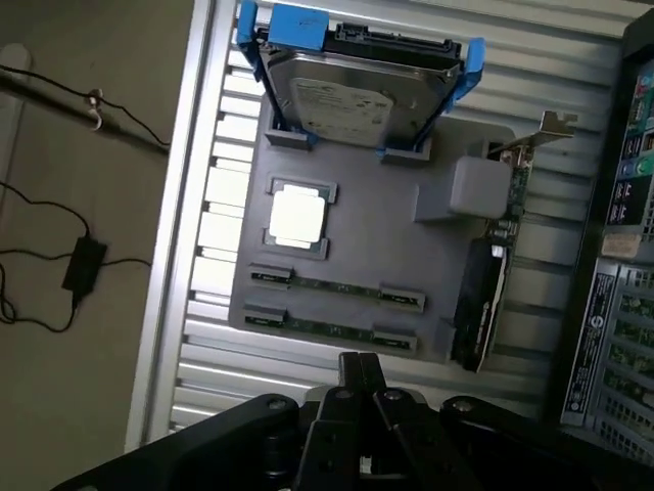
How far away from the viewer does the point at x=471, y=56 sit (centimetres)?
18 cm
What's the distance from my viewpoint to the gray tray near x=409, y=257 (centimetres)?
34 cm
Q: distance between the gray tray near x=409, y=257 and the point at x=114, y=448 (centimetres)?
128 cm
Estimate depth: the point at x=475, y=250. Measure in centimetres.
30 cm
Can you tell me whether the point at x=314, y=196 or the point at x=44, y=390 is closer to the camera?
the point at x=314, y=196
